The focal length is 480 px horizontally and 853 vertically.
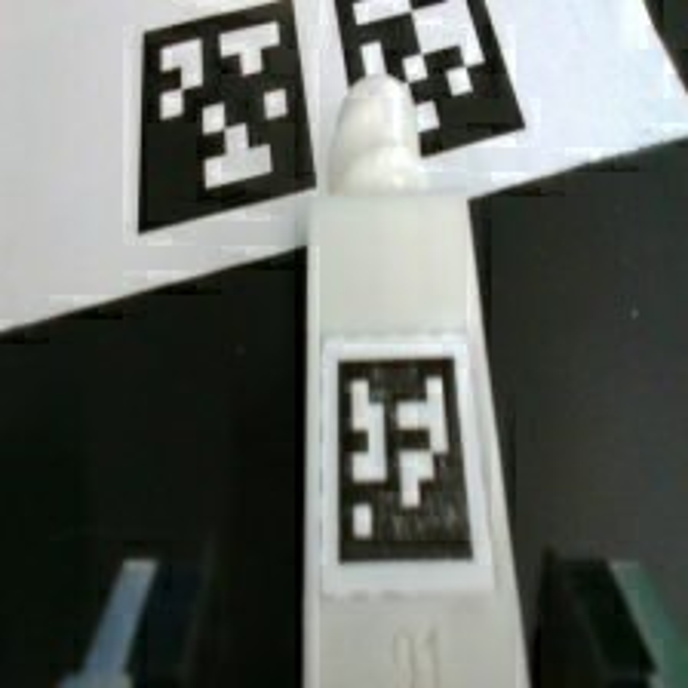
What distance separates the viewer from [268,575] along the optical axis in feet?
0.328

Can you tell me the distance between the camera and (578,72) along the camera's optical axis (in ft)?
0.485

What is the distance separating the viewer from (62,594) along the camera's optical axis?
99 mm

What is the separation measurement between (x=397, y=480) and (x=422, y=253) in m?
0.025

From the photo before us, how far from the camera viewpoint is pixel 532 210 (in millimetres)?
131

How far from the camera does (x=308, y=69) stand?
0.149 meters

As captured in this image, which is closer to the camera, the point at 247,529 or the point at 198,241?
the point at 247,529

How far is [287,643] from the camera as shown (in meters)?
0.096

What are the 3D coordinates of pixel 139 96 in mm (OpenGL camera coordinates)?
(-63, 41, -146)

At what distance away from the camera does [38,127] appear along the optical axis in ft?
0.465

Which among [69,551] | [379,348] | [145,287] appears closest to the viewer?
[379,348]

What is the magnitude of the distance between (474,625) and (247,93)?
0.112 meters

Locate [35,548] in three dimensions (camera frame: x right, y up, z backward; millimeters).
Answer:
(-66, -25, -102)

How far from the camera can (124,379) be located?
0.115m

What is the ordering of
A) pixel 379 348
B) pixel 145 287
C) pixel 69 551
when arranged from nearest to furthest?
pixel 379 348
pixel 69 551
pixel 145 287

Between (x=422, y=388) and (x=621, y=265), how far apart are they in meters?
0.075

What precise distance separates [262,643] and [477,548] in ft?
0.154

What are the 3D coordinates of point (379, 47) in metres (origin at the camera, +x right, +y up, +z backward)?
(0.009, 0.051, -0.152)

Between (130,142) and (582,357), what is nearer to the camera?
(582,357)

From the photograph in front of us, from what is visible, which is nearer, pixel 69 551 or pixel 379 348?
pixel 379 348

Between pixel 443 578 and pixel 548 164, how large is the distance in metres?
0.092

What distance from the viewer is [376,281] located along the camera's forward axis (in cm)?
8.6

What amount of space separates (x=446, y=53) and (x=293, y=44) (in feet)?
0.157
